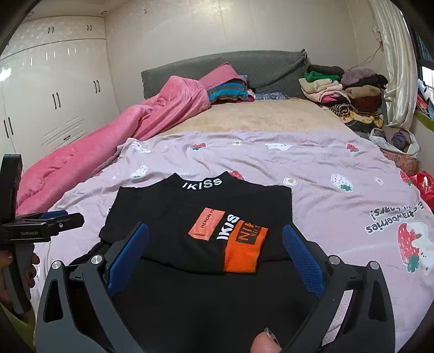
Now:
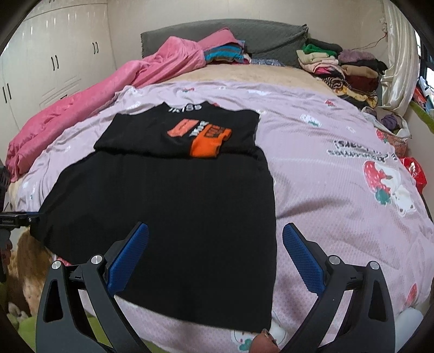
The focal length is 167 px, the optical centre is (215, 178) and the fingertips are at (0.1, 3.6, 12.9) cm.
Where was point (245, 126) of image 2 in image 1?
[281, 217]
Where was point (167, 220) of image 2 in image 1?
out of view
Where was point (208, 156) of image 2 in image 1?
[246, 272]
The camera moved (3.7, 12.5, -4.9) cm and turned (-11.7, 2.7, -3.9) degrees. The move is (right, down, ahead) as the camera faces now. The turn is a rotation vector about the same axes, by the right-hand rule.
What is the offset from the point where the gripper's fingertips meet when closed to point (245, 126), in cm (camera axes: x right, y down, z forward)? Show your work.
Match in image 1: (281, 217)
Lens distortion: too large to triangulate
Estimated depth ≈ 33.6 cm
Right of the camera ≈ 6.2 cm
Down from the camera ≈ -11.0 cm
Offset = (right, down, depth) - fingertips = (6.2, -11.0, 33.6) - (0.1, 3.6, 12.9) = (6.1, -14.6, 20.7) cm
Would the fingertips close on that exact spot? no
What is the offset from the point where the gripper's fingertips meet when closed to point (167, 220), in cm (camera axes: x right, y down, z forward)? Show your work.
Match in image 1: out of view, so can't triangulate
Estimated depth ≈ 19.2 cm
Right of the camera ≈ -5.8 cm
Down from the camera ≈ 5.1 cm
Offset = (right, down, depth) - fingertips = (-5.8, 5.1, 19.2) - (0.1, 3.6, 12.9) = (-5.9, 1.5, 6.3) cm
Would the fingertips close on that exact spot? no
